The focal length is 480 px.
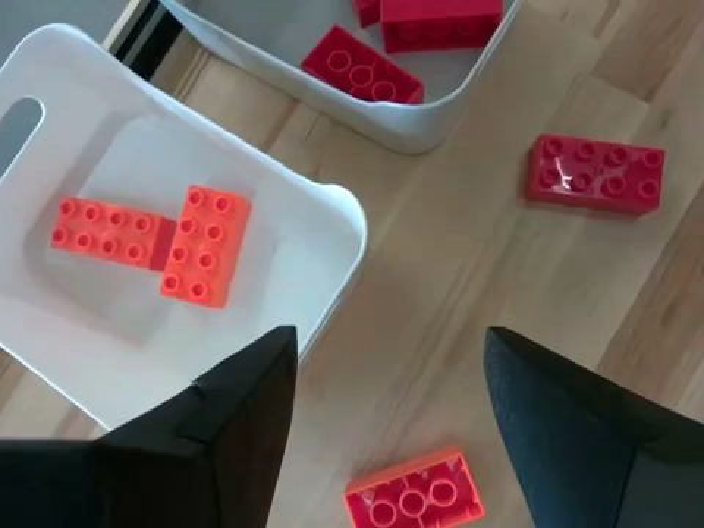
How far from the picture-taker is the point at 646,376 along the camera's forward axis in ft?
0.805

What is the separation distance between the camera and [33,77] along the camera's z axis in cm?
23.2

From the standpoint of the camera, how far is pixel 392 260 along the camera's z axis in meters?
0.269

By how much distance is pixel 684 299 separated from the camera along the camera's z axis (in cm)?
24.7

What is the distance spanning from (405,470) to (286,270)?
12.5 cm

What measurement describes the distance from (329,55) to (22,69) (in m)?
0.151

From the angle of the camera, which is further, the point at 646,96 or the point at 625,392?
the point at 646,96

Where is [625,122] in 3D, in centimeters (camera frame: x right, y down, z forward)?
(15.2, -7.9, 26.2)

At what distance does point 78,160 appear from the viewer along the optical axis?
0.931 ft

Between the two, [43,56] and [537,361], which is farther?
[43,56]

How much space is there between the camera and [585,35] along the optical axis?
0.270 meters

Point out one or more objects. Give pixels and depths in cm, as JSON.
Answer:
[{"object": "orange-red block", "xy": [414, 492], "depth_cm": 23.4}]

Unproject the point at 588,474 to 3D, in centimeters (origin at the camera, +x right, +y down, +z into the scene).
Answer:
(3.5, 3.1, 6.9)

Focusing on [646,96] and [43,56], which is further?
[646,96]

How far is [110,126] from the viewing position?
28.8 cm

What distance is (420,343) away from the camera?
26.2 cm

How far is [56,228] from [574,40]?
313 mm

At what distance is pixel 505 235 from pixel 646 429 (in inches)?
8.24
